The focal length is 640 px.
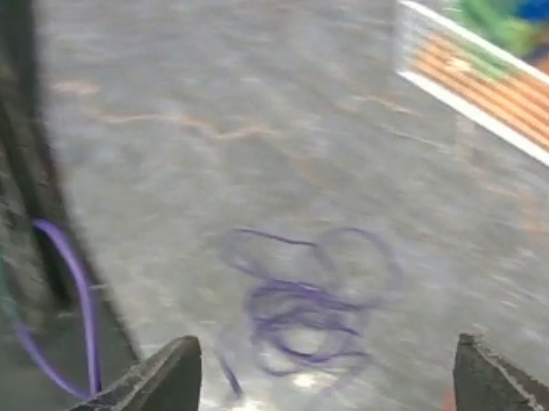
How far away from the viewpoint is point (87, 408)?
0.341 feet

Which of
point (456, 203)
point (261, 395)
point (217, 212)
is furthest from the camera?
point (217, 212)

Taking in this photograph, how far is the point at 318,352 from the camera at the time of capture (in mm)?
449

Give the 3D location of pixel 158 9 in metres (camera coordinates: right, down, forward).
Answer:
(-0.107, -0.183, 0.637)

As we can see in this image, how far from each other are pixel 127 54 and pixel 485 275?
1.238ft

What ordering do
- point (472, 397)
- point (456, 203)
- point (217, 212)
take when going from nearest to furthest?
point (472, 397) → point (456, 203) → point (217, 212)

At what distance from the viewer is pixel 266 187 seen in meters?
0.523

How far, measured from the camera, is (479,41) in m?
0.460

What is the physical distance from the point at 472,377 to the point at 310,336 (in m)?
0.335

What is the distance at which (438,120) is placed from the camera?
0.527 meters

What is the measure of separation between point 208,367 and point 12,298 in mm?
335

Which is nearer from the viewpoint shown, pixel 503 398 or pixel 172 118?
pixel 503 398

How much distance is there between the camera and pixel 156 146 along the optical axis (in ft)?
1.837

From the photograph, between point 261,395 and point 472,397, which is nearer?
point 472,397

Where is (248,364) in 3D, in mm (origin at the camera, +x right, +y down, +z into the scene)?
(-18, 114, 454)

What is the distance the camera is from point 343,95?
554mm

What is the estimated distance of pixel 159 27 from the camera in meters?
0.625

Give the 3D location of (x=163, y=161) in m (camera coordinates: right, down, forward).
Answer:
(-0.091, -0.035, 0.551)

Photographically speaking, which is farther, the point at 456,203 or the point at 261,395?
the point at 456,203

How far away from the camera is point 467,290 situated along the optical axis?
1.486ft

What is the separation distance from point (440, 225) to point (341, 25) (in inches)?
8.55

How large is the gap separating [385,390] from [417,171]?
7.00 inches

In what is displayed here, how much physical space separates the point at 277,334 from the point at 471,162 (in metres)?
0.204
